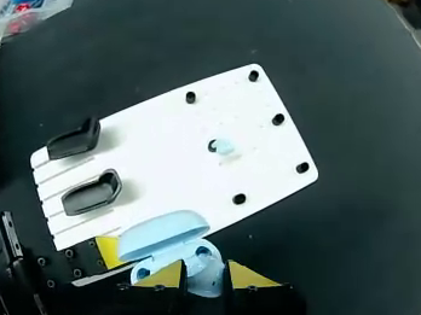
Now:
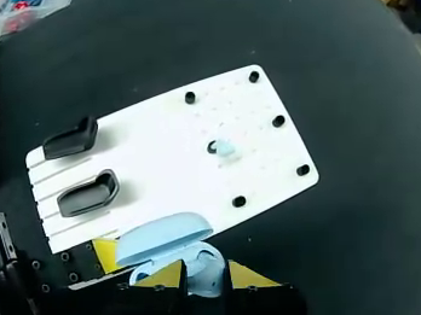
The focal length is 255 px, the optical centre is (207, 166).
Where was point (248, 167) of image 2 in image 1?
[248, 164]
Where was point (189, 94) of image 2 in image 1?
[189, 94]
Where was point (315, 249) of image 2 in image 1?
[315, 245]
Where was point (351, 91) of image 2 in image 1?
[351, 88]
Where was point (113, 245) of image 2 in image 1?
[115, 242]
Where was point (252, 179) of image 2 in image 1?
[252, 176]
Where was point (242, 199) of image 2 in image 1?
[242, 197]
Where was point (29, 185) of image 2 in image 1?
[34, 185]
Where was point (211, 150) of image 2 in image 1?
[211, 148]
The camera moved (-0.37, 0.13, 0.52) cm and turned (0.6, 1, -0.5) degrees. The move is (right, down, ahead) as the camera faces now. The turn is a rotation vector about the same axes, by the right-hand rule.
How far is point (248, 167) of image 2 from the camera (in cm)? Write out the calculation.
Match in image 1: (248, 164)
Lens distortion: small
Corrected for the turn = (248, 164) rotated by (-0.6, -1, 0.5) degrees = (243, 167)
Shift in x = 243 − 248 = -5 px, too small to triangulate
Depth ≈ 26.4 cm
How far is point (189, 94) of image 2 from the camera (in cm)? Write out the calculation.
Match in image 1: (189, 94)
Lens distortion: small
Corrected for the turn = (189, 94) rotated by (-0.6, -1, 0.5) degrees = (185, 97)
Shift in x = 185 − 189 = -4 px, too small to triangulate
Depth ≈ 26.5 cm
